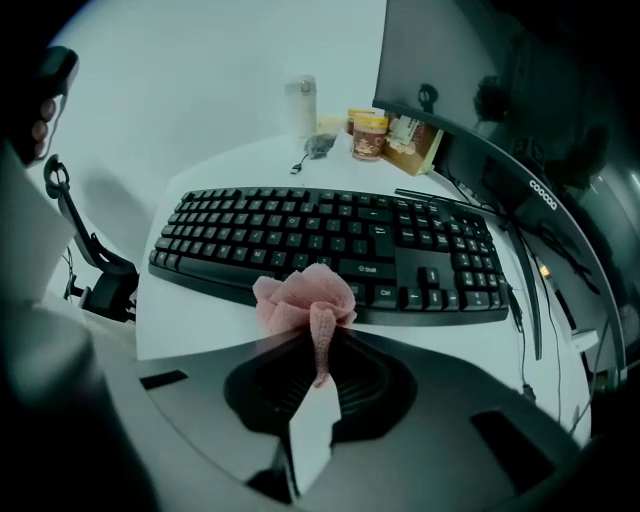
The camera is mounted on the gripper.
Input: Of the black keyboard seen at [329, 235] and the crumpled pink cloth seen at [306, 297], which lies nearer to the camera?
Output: The crumpled pink cloth is in front.
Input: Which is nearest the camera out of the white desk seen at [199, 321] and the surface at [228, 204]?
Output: That's the white desk seen at [199, 321].
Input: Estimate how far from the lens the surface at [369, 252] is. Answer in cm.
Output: About 12.4 cm.
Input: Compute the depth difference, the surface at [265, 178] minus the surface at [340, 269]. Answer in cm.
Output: 13.5 cm more distance.
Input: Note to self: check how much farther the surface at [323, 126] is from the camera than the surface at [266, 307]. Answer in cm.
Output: Estimated 23.2 cm.
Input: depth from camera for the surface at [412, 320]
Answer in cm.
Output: Looks like 10.5 cm.
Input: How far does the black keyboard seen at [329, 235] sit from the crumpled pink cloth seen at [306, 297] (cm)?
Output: Best guess: 5.8 cm.
